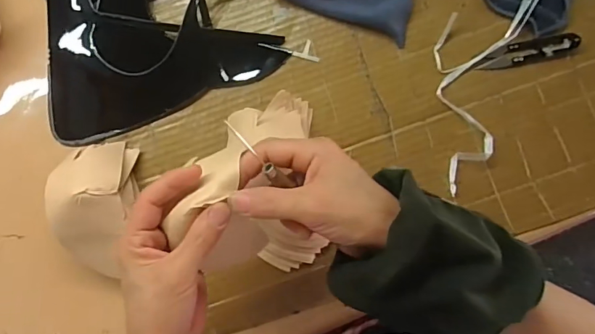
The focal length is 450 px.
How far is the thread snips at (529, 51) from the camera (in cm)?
45.9
